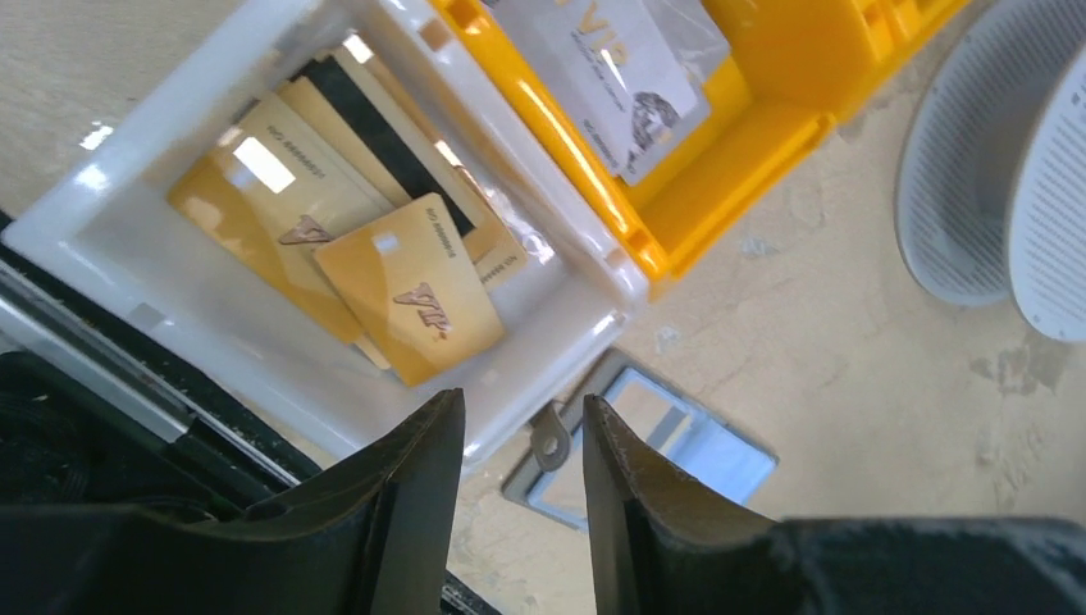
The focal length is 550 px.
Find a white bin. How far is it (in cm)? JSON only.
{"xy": [103, 233], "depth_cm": 15.0}
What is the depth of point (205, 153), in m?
0.198
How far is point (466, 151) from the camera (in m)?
0.229
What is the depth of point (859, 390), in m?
0.373
